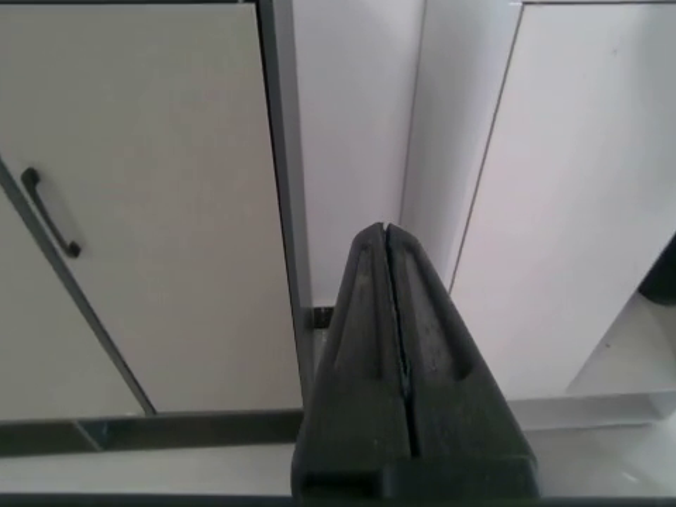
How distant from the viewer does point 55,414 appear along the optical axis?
2.277ft

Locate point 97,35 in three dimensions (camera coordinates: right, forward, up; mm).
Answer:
(-161, 312, 145)

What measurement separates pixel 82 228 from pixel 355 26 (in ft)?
1.29

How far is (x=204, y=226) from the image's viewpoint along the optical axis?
43.4 cm

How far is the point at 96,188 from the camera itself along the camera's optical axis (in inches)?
15.75

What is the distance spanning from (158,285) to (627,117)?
46.7 cm

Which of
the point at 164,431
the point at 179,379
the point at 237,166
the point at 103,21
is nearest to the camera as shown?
the point at 103,21

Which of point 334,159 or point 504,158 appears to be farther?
point 334,159

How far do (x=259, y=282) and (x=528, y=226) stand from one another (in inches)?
11.07

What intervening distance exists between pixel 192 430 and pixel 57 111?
0.60 m

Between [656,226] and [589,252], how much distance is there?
0.227 ft

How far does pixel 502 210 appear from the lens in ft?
1.45

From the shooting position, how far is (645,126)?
0.38 meters

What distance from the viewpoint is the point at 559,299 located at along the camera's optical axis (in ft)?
1.82

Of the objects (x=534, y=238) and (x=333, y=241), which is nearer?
(x=534, y=238)

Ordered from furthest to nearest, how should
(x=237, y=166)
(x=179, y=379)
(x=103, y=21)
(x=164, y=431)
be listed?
(x=164, y=431), (x=179, y=379), (x=237, y=166), (x=103, y=21)

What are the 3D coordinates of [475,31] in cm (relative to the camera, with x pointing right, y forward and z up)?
(11.2, 37.8, 18.1)

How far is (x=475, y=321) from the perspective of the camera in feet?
1.89

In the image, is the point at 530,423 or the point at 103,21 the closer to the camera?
the point at 103,21

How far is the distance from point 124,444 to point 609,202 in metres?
0.82

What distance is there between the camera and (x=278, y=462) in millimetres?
804

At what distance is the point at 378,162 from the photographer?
2.369 feet

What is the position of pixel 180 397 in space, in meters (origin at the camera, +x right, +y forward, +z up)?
(-0.229, 0.672, -0.210)
